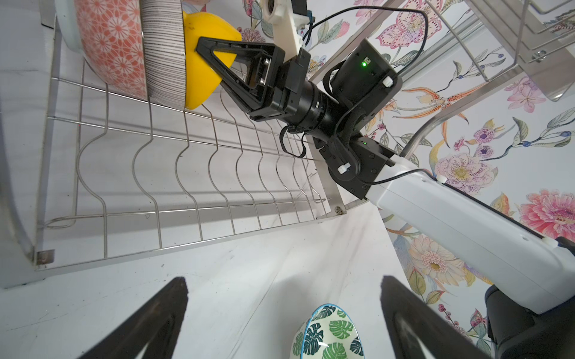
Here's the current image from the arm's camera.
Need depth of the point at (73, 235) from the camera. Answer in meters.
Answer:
Roughly 0.177 m from the viewpoint.
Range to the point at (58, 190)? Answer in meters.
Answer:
The point at (58, 190) sits about 0.181 m away.
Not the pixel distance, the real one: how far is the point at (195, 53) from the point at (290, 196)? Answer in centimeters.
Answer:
My estimate is 25.8 cm.
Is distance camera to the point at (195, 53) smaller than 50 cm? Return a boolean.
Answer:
True
